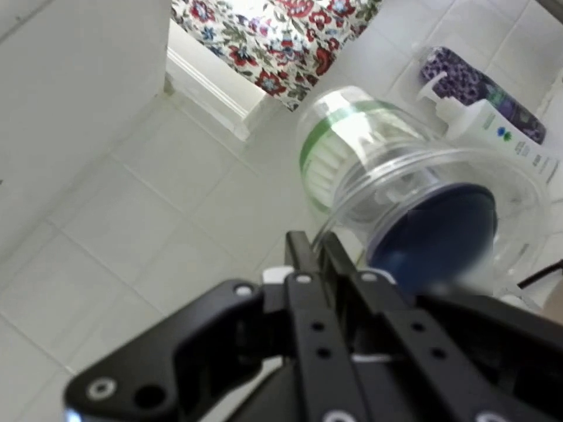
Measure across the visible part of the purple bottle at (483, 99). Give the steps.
Actual size ≈ 22.0 cm
Edges: (426, 59), (542, 142)
Size in the image = sqrt((542 - 426)^2 + (142 - 59)^2) = 143 px
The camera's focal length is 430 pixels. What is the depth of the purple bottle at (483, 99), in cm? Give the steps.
Distance from the camera = focal length * actual size / size in the image = 430 * 22.0 / 143 = 66.2 cm
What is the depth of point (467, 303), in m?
0.113
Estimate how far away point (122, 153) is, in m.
0.560
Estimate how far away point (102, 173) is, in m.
0.546
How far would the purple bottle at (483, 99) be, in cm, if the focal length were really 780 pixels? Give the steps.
Distance from the camera = focal length * actual size / size in the image = 780 * 22.0 / 143 = 120.0 cm
